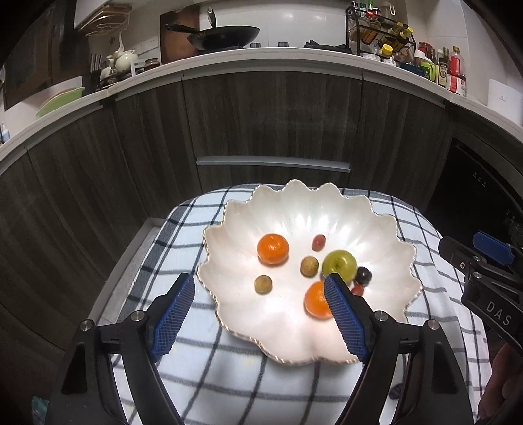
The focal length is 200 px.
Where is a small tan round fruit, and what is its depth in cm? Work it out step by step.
Location: (309, 266)
Edge pixels: (309, 256), (309, 277)
Span in pixels = 277 - 256 = 21 px
Actual span: about 2.9 cm
Distance from the camera = focal length * actual span / span in pixels = 200 * 2.9 / 21 = 27.6 cm
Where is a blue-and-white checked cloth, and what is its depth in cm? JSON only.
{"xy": [218, 380], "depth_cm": 17.0}
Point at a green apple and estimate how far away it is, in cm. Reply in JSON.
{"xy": [340, 262], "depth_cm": 23.1}
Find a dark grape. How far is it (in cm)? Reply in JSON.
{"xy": [363, 275], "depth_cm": 23.7}
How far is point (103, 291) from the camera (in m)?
0.670
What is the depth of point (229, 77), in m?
0.510
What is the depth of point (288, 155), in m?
0.677
